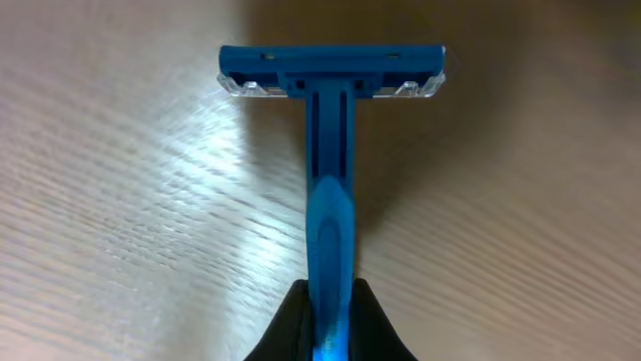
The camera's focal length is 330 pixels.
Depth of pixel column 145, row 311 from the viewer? Roughly 123 mm.
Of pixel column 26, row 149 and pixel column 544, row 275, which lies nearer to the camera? Pixel column 26, row 149 is nearer the lens.
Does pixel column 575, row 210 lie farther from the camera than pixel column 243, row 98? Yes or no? Yes
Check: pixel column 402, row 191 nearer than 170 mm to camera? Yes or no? Yes
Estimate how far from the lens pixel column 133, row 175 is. 95 mm, roughly.
